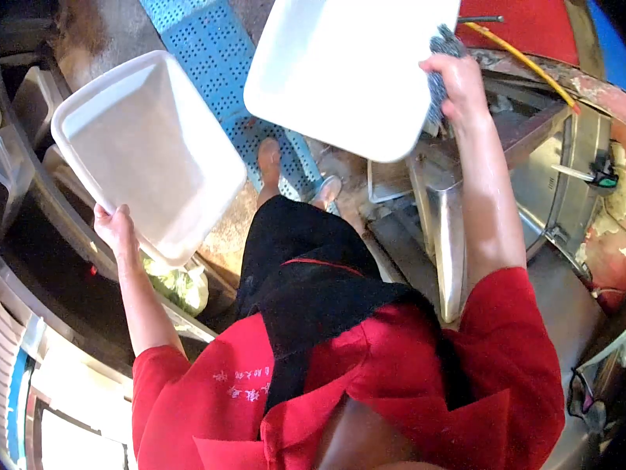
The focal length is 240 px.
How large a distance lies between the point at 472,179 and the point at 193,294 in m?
1.046

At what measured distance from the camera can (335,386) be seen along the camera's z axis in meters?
0.141

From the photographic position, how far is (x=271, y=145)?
0.942 meters

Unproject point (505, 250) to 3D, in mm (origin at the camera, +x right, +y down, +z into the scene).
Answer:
(231, 20, 220)

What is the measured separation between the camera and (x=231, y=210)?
111.6cm

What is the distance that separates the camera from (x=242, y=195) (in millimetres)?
1088

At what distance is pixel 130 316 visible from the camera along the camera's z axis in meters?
0.271

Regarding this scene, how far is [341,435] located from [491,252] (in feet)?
0.811

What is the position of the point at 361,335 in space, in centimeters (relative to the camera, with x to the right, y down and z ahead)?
(4.4, 9.1, 20.2)

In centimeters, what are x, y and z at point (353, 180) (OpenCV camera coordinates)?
(20.6, -27.1, 118.5)

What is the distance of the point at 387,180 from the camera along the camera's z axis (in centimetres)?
113.2

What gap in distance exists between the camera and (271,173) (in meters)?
0.979

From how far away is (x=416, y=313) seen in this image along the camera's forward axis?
212 mm

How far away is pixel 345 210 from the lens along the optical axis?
121.3 cm
